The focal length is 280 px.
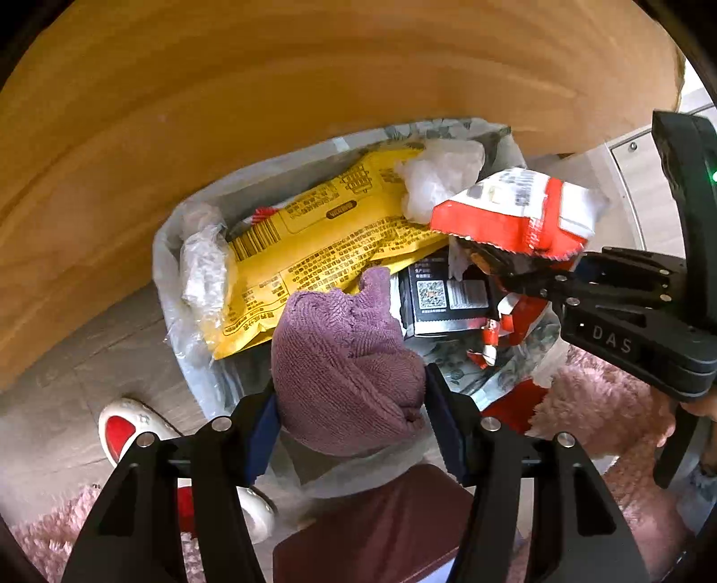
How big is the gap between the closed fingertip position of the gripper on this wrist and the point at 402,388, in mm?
39

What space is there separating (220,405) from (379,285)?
0.105m

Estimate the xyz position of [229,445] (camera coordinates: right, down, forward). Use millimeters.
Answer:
(-37, 43, 68)

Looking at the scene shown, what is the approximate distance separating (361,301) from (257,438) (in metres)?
0.065

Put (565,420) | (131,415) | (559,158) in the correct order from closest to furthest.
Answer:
(565,420), (131,415), (559,158)

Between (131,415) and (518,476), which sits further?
(131,415)

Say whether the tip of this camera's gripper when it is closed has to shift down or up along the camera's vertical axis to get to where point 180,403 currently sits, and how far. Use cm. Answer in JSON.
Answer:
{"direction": "down", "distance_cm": 9.8}

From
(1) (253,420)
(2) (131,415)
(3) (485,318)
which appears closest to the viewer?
(1) (253,420)

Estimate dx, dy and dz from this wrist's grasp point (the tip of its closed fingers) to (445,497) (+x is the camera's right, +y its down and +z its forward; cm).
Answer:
(9.9, 17.8, 10.2)

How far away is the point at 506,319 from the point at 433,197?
0.084 meters

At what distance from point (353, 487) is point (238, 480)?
0.113 metres

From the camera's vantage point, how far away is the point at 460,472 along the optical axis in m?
0.063

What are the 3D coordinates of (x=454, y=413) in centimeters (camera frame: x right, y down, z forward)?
(3.3, 3.7, 8.1)

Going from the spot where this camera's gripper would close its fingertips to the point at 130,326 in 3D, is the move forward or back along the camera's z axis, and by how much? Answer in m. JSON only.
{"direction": "forward", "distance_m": 0.152}

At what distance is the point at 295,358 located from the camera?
0.095 meters

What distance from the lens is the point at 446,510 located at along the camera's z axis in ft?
0.689

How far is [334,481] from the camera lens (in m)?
0.147

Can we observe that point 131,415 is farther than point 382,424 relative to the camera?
Yes

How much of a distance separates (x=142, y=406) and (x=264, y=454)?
34.6 centimetres

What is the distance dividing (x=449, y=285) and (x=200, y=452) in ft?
0.507

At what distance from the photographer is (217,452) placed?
6.1 centimetres

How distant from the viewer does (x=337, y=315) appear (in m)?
0.104

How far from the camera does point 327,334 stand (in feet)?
0.325

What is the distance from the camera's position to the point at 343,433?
0.298ft

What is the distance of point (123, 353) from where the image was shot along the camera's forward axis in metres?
0.278

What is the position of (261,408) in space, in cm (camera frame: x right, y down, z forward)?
(-3.2, 3.7, 8.5)

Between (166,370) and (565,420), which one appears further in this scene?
(166,370)
